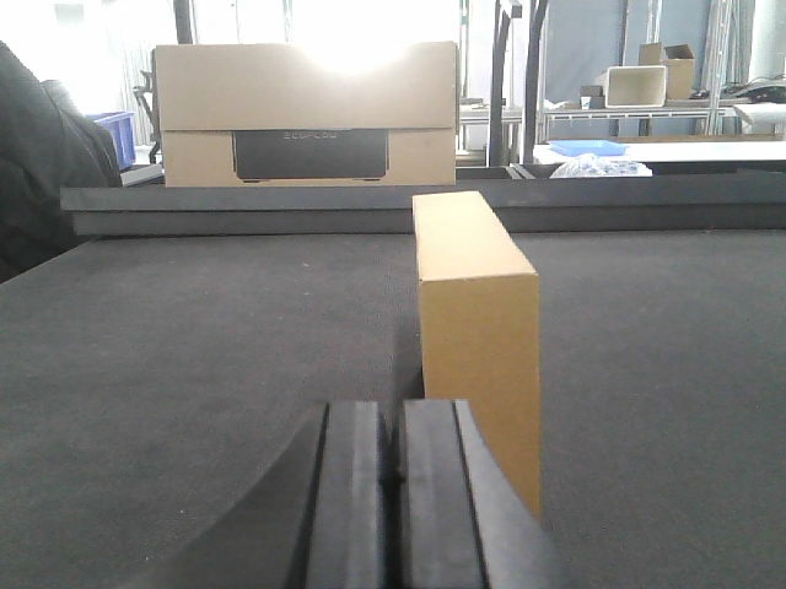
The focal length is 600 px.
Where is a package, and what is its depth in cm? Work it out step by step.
Location: (478, 330)
Edges: (423, 356), (539, 351)
Size in the image = sqrt((539 - 423)^2 + (356 - 351)^2) = 116 px
Actual size ≈ 5.6 cm
Distance = focal length * actual size / size in the image = 600 * 5.6 / 116 = 29.0 cm
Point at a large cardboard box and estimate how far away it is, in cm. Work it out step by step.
Location: (305, 118)
Edges: (158, 116), (459, 113)
Size in the image = sqrt((459 - 158)^2 + (116 - 113)^2) = 301 px
Actual size ≈ 47.9 cm
Distance = focal length * actual size / size in the image = 600 * 47.9 / 301 = 95.5 cm
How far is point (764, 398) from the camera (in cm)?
44.4
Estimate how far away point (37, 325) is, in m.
0.64
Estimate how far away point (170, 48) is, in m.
0.96
